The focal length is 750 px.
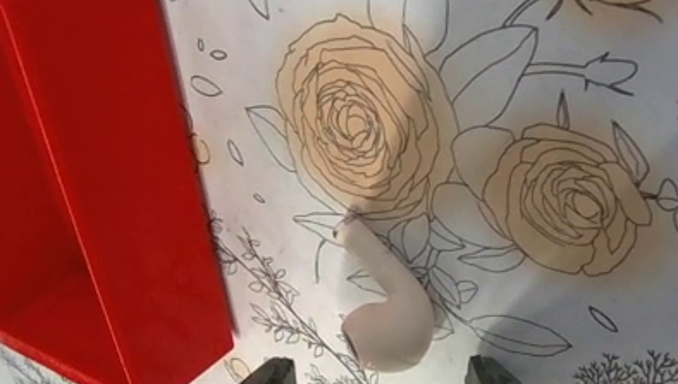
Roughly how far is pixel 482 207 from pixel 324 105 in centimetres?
3.6

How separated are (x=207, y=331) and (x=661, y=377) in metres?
0.109

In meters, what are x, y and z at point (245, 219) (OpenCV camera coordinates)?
(-0.021, 0.007, 0.173)

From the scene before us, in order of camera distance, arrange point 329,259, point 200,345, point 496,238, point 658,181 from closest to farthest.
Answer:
point 658,181
point 496,238
point 329,259
point 200,345

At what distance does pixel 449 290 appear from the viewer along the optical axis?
0.143m

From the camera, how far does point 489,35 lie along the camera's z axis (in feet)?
0.381

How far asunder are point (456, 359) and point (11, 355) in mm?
229

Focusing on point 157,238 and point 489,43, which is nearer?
point 489,43

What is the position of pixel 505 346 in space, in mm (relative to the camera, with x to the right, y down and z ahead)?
(32, 30, 140)

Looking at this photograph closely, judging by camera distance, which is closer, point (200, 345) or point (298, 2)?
point (298, 2)

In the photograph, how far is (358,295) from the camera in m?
0.160

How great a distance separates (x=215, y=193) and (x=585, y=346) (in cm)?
9.1

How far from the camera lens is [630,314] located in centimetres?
12.0

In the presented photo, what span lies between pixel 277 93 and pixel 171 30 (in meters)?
0.029

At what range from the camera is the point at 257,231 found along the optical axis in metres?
0.173

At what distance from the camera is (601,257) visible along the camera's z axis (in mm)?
119

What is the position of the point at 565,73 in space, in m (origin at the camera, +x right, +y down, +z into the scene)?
(0.034, -0.017, 0.111)

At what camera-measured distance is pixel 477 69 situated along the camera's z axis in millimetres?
120

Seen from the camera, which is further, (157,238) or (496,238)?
(157,238)

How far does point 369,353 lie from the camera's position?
0.144 meters

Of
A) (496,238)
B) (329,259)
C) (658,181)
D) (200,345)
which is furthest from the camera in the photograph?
(200,345)

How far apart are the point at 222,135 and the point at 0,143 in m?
0.072

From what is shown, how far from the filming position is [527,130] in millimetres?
119
